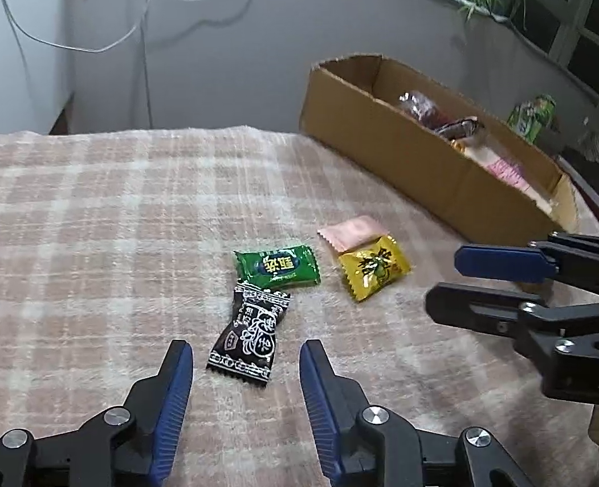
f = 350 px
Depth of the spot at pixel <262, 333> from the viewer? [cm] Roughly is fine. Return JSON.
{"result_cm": 16}
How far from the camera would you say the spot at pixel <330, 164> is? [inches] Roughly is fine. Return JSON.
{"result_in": 11}
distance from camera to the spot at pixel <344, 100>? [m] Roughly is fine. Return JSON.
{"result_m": 0.26}
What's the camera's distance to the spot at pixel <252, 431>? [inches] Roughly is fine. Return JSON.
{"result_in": 5}
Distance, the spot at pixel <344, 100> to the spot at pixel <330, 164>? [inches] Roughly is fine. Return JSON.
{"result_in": 2}
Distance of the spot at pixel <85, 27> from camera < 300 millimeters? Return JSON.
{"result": false}
